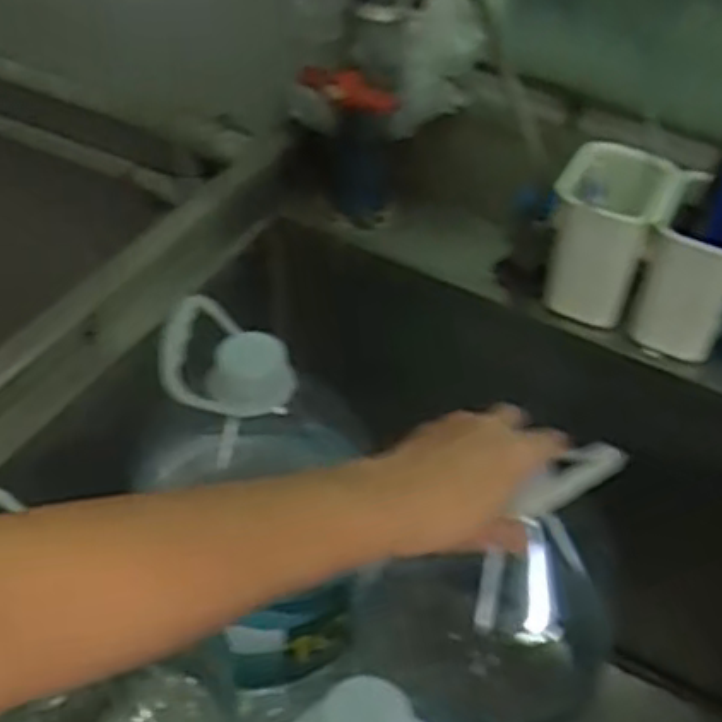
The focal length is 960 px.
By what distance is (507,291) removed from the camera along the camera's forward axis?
2.517ft

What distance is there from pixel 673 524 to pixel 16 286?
103.8cm

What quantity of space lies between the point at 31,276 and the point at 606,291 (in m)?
0.975

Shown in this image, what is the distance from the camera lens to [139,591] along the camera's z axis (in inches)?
15.69

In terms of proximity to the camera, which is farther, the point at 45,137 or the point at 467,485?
the point at 45,137

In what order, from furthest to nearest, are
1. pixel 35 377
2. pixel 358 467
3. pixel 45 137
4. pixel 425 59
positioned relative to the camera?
1. pixel 45 137
2. pixel 425 59
3. pixel 35 377
4. pixel 358 467

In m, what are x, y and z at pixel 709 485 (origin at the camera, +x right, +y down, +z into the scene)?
(0.287, 0.102, 0.785)

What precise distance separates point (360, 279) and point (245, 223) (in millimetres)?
115

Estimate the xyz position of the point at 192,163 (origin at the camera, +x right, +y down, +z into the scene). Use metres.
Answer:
(-0.187, -0.220, 1.073)

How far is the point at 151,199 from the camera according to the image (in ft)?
3.634

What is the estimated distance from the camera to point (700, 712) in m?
0.899

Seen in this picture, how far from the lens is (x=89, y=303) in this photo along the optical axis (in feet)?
2.299

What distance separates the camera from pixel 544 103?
0.785 metres

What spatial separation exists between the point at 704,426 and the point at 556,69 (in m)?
0.307

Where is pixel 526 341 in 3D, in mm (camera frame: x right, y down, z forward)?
(133, -16, 771)

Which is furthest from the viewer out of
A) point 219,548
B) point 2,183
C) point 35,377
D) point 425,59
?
point 2,183

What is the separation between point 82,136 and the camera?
109.7 cm

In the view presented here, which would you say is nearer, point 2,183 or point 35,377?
point 35,377

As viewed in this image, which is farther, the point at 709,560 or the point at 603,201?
the point at 709,560

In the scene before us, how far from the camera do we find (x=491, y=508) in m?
0.521

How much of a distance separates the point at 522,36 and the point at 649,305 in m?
0.248

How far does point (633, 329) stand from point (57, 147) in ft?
2.393

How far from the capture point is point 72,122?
1.080 metres
